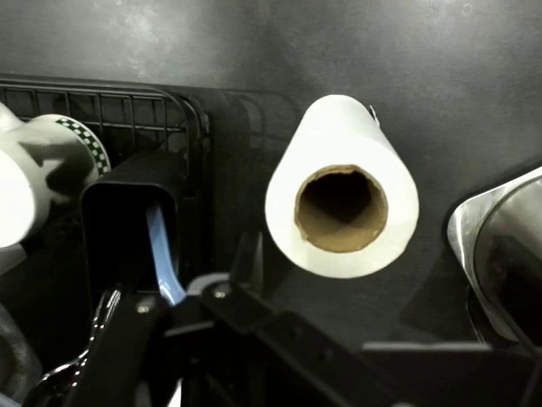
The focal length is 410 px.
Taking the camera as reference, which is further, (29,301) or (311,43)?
(311,43)

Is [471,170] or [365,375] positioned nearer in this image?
[365,375]

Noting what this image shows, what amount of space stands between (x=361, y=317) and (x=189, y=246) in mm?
226

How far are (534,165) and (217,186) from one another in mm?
290

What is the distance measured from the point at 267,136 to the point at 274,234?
9.00 inches

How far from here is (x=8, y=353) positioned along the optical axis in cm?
26.8

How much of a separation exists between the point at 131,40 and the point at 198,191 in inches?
6.78

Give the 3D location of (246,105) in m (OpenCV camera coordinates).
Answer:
(-0.022, -0.088, 0.373)

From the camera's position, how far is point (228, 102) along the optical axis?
0.38m

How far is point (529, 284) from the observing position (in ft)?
0.41

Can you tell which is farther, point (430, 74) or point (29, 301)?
point (430, 74)

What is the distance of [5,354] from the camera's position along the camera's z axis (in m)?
0.27

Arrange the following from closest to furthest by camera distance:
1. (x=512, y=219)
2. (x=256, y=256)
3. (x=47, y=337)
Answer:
(x=256, y=256), (x=47, y=337), (x=512, y=219)

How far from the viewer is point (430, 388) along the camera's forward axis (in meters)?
0.08

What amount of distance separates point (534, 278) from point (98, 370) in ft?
0.41

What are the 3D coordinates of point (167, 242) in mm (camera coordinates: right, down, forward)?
(-69, 26, 284)

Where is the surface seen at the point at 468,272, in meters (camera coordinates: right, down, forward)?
(0.179, 0.062, 0.364)

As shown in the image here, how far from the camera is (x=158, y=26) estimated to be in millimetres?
363

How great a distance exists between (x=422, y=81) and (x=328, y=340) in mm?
311

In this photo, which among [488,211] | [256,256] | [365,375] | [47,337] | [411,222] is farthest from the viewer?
[488,211]

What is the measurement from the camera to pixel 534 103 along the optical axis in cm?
33.5

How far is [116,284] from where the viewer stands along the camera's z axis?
27.8cm

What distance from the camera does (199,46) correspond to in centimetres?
36.3
